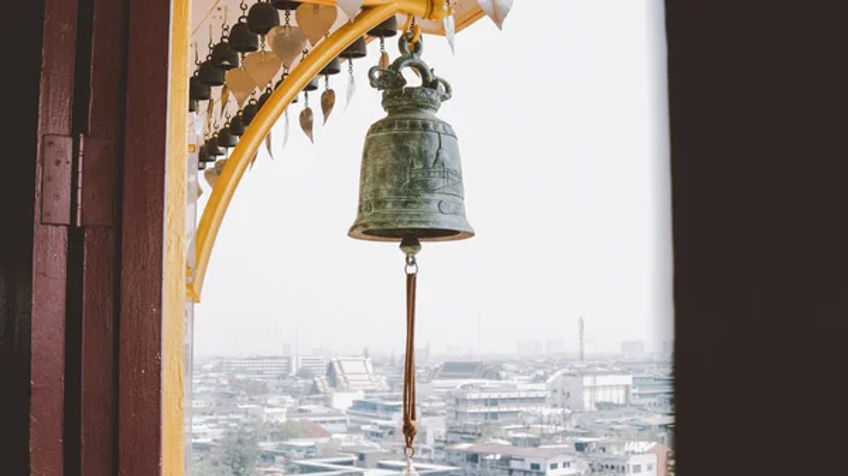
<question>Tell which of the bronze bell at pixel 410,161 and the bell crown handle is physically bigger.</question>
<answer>Between the bell crown handle and the bronze bell at pixel 410,161, the one that would be longer end to end is the bronze bell.</answer>
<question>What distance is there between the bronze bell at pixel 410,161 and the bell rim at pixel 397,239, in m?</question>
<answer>A straight line from the bronze bell at pixel 410,161 to the bell rim at pixel 397,239 would be 0.14 m long.</answer>
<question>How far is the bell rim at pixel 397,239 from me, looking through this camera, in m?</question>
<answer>In camera coordinates, the bell rim at pixel 397,239 has a depth of 2.42 m.</answer>
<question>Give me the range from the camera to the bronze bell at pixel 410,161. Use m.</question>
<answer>From the lens, the bronze bell at pixel 410,161 is about 2.37 m away.</answer>
